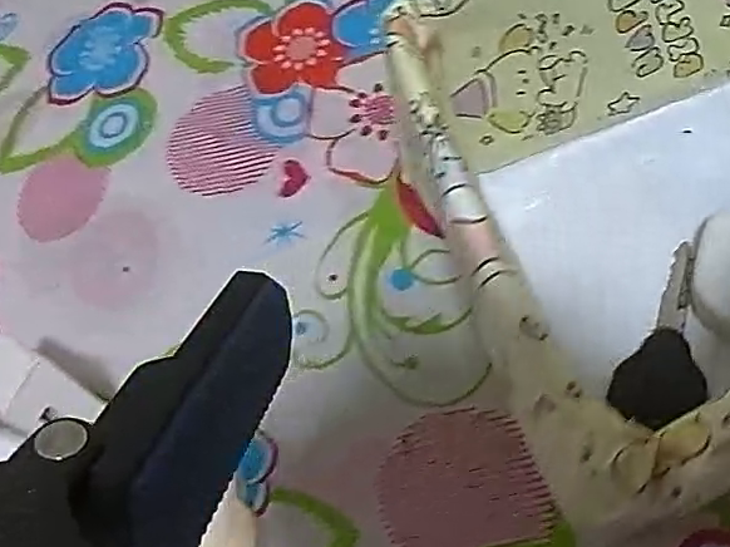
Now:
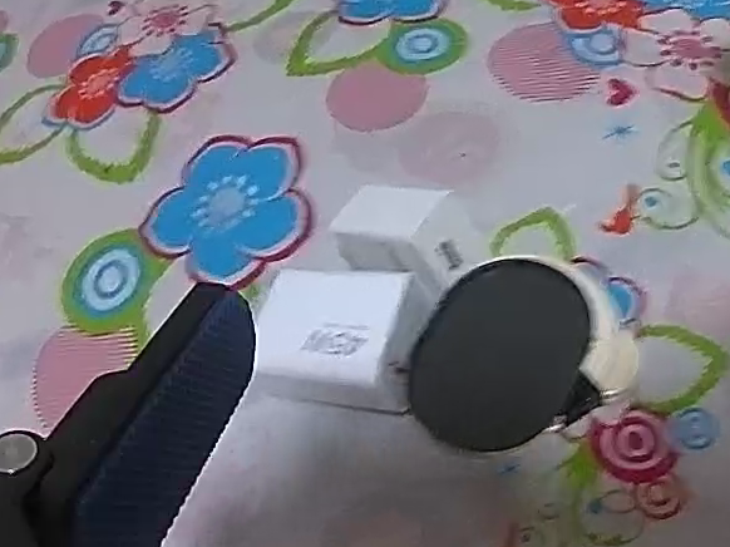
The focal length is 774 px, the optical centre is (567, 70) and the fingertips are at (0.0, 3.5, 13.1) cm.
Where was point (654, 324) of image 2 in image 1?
[283, 488]
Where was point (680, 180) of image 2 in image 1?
[338, 297]
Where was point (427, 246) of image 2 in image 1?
[23, 417]
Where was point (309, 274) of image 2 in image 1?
out of view
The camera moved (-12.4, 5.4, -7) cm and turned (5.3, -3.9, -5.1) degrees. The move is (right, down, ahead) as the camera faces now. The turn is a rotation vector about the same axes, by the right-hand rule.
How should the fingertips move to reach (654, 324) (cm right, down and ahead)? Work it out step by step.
Same point in image 1: (283, 488)
Lens distortion: too large to triangulate
Depth: about 27.9 cm
Right of the camera: about 3.2 cm
Down from the camera: about 9.6 cm
Offset = (right, down, depth) - fingertips = (3.2, 9.6, 27.9) - (0.0, 3.5, 13.1) = (3.2, 6.1, 14.8) cm
Would closing now pinch that exact spot? no
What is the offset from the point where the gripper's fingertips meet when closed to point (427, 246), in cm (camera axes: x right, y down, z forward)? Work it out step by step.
Same point in image 1: (23, 417)
Lens distortion: too large to triangulate
Depth: about 25.6 cm
Right of the camera: about -4.8 cm
Down from the camera: about 6.0 cm
Offset = (right, down, depth) - fingertips = (-4.8, 6.0, 25.6) - (0.0, 3.5, 13.1) = (-4.8, 2.5, 12.5) cm
Would closing now pinch that exact spot? no
